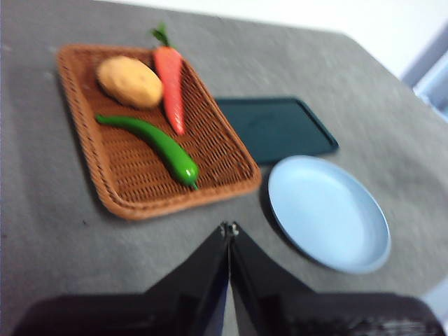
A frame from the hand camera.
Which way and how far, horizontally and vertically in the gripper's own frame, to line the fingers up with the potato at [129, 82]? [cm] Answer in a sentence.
Aligning the claw with the potato at [129, 82] in the gripper's own frame takes 13.4 centimeters to the left and 3.0 centimeters up.
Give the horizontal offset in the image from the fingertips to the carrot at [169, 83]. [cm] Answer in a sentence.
The sideways correction needed to align the end effector with the carrot at [169, 83] is 8.8 centimeters to the left.
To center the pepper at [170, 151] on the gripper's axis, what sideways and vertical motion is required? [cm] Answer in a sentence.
Aligning the claw with the pepper at [170, 151] in the tool frame takes 7.5 centimeters to the left and 5.0 centimeters down.
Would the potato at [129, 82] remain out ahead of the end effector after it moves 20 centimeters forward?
Yes.
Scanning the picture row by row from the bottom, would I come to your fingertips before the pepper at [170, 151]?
Yes.
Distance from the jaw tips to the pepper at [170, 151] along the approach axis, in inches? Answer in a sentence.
The pepper at [170, 151] lies ahead of the gripper tips, along the gripper axis, by 10.7 inches.
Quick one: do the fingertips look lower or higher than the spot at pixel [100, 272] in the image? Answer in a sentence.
The fingertips are higher in the image.
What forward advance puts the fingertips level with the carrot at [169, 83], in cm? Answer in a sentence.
The remaining forward travel before the fingers are even with the carrot at [169, 83] is 36.9 centimeters.
